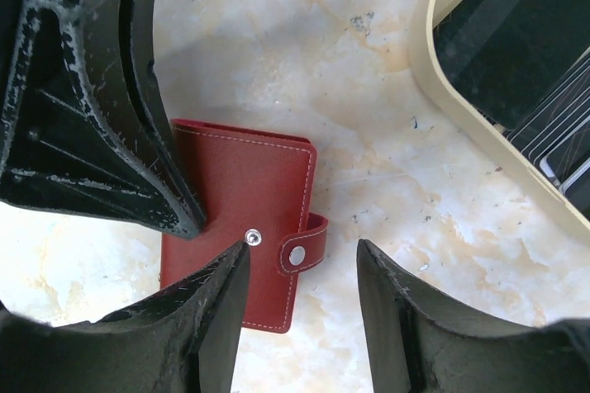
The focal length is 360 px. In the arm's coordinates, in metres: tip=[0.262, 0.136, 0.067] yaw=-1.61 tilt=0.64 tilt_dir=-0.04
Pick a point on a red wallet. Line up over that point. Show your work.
Red wallet: pixel (249, 166)
Going straight down, the gripper lands at: (303, 226)
Offset right in the picture ~ -0.026 m
Offset up in the picture ~ 0.030 m
Picture right, in the arm's axes = (cos(yaw), sin(yaw)) = (cos(-1.61), sin(-1.61)) = (-0.039, -0.999)
Picture up, in the arm's axes = (-sin(yaw), cos(yaw)) = (0.999, -0.039)
Move = offset right * picture right + offset up * picture up = -0.026 * (-0.039, -0.999) + 0.030 * (0.999, -0.039) = (0.031, 0.025) m
Target = tip + move = (0.262, 0.136) + (0.031, 0.025) = (0.293, 0.161) m
Length of the move = sqrt(0.031**2 + 0.025**2) = 0.040 m
Lined up to begin with (within 0.02 m)? 0.040 >= 0.02, so no
